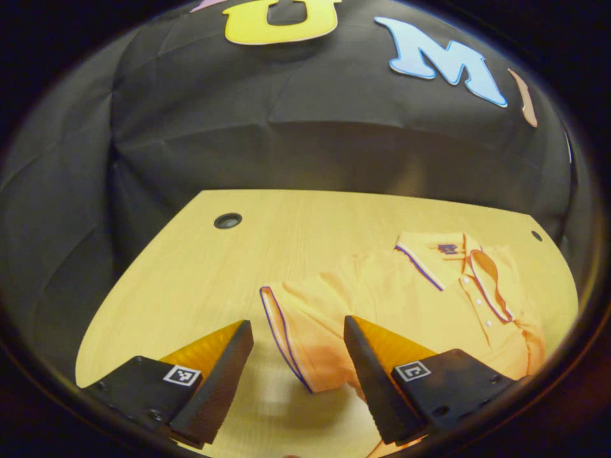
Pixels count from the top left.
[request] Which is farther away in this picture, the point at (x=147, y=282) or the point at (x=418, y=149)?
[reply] The point at (x=418, y=149).
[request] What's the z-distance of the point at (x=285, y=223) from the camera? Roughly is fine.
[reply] 39 cm.
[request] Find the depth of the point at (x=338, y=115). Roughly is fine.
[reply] 43 cm.
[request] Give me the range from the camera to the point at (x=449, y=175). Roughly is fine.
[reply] 47 cm.
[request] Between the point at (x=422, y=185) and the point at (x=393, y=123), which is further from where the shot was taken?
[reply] The point at (x=422, y=185).
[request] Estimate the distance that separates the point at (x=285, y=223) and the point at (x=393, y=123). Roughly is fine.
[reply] 39 cm.
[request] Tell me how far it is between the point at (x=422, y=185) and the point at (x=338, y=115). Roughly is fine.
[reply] 31 cm.
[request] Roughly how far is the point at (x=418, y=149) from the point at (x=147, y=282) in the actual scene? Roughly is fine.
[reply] 68 cm.
